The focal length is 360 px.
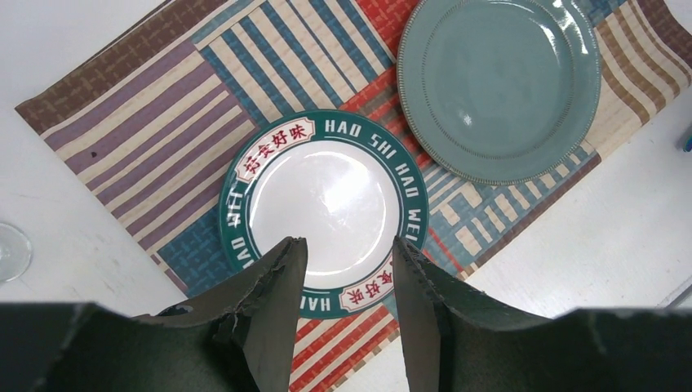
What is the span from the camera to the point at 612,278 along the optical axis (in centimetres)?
41.1

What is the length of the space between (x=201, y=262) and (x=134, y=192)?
0.09 metres

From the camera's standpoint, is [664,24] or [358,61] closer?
[358,61]

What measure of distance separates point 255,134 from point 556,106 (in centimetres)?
31.3

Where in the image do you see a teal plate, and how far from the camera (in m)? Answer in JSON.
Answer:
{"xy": [499, 82], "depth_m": 0.367}

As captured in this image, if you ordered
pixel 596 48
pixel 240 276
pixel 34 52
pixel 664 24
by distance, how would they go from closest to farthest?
pixel 240 276 < pixel 34 52 < pixel 596 48 < pixel 664 24

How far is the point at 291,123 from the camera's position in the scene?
1.077 ft

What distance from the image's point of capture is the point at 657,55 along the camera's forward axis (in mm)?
396

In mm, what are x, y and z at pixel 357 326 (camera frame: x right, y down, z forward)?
(7, 132, 369)

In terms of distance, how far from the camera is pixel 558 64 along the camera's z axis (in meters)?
0.37

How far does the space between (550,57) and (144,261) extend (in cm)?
46.3

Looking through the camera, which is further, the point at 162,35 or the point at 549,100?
the point at 549,100

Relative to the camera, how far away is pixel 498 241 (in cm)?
38.3

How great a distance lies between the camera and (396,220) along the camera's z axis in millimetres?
361

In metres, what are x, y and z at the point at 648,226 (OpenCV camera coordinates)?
(0.352, 0.032, 0.413)

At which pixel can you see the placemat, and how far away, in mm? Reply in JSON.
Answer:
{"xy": [156, 122], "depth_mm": 331}

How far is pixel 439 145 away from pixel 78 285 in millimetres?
372

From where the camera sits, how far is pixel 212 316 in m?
0.07

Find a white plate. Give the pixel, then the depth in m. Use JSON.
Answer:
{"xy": [326, 205], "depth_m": 0.353}

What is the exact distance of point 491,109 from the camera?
368mm
